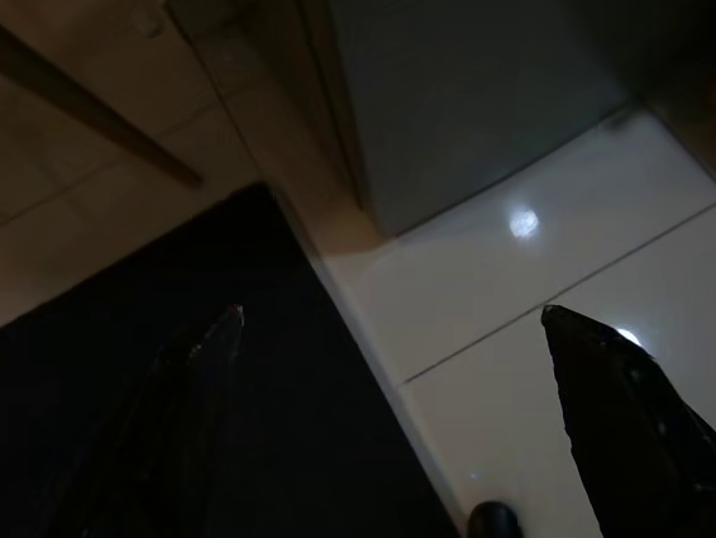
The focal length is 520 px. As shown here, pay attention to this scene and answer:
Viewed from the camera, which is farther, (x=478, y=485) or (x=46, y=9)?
(x=46, y=9)

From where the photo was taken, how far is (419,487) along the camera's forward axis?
67.8 cm

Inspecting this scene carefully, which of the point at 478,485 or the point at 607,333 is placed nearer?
the point at 607,333

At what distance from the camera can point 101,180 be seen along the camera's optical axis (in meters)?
0.887

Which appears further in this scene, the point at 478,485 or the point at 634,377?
the point at 478,485

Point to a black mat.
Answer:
(90, 352)

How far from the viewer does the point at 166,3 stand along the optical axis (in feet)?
2.966

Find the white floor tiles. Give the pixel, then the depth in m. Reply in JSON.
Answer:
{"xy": [545, 289], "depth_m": 0.746}

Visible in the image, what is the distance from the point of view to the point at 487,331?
72.9 cm

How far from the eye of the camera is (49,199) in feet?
2.946

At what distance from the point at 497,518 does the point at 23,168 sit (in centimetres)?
94.9

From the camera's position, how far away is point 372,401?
720 mm

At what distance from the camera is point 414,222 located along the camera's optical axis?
0.784m

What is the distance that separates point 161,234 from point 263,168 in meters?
0.202

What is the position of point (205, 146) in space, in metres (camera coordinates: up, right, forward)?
(0.212, -0.264, 0.888)

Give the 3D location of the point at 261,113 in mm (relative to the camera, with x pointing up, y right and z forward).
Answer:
(267, -166, 881)

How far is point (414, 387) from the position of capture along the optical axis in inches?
27.74

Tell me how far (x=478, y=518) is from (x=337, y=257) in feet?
1.317
